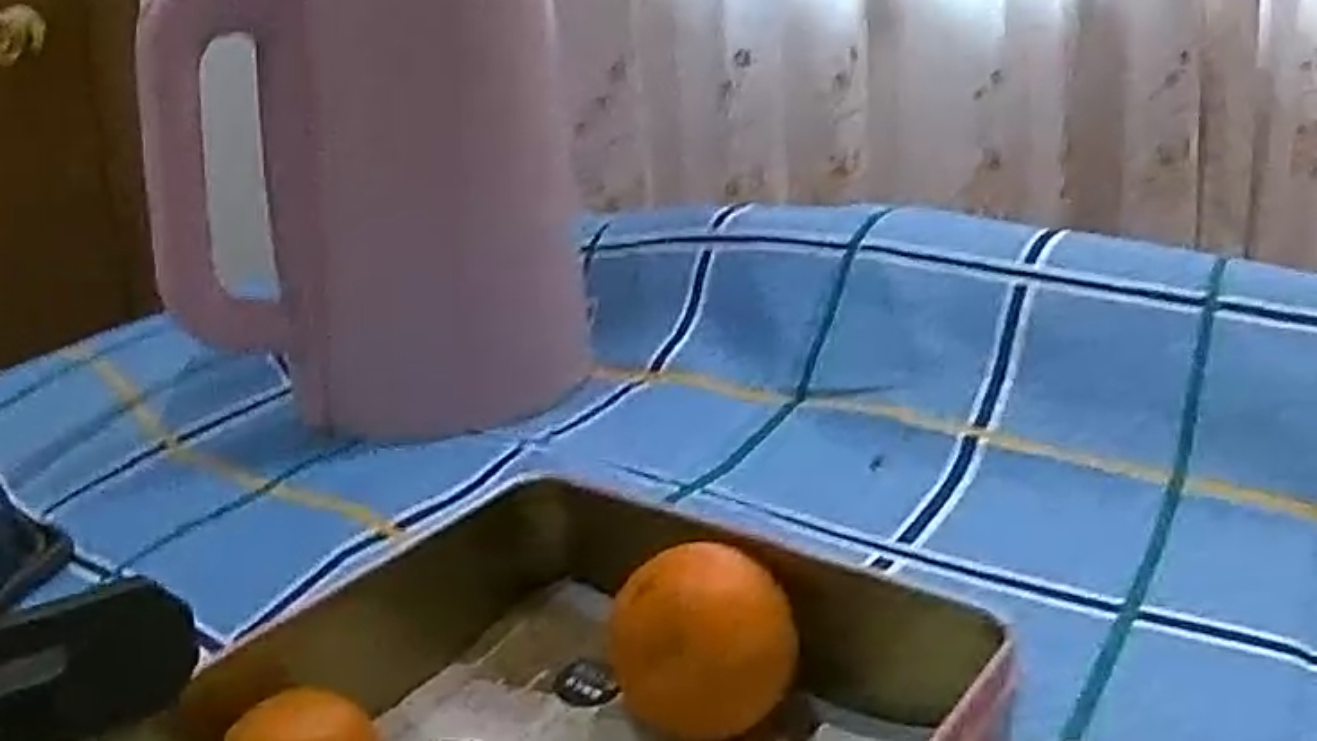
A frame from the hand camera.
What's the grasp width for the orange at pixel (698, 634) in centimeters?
4.5 centimeters
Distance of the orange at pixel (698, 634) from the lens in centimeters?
25.1 centimeters
